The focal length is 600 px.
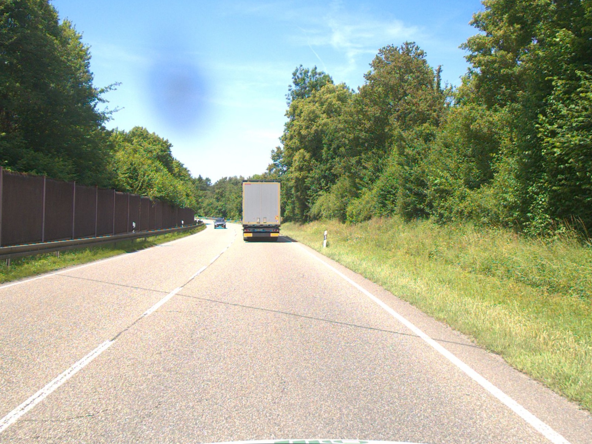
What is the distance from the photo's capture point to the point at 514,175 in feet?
60.1

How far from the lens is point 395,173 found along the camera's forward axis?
38489 millimetres

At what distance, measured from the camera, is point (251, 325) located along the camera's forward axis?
343 inches

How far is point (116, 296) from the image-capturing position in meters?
11.9

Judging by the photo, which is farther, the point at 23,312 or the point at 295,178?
the point at 295,178

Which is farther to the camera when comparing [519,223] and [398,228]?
[398,228]

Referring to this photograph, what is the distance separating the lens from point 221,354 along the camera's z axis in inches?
272

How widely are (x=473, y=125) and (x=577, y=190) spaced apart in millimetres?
6559

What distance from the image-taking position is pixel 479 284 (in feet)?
44.8

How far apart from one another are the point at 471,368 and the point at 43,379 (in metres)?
4.29

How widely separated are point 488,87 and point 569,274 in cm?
1305

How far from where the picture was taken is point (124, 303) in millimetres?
10963

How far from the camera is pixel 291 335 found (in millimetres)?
7931

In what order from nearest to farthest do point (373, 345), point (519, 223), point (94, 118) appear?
point (373, 345) < point (519, 223) < point (94, 118)

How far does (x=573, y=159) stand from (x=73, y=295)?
37.8 feet

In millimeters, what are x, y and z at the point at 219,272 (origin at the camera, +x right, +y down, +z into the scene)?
(-2219, 1392, 17414)

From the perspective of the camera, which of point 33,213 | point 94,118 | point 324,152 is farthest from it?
point 324,152

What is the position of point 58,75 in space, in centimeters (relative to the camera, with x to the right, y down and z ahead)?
(-1116, -655, 2792)

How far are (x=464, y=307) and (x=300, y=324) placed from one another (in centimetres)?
266

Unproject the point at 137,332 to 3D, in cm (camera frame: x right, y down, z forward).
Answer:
(-217, 143, 814)

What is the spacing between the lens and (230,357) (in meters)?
6.69

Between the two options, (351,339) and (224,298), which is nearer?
(351,339)

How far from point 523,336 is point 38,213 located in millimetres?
20832
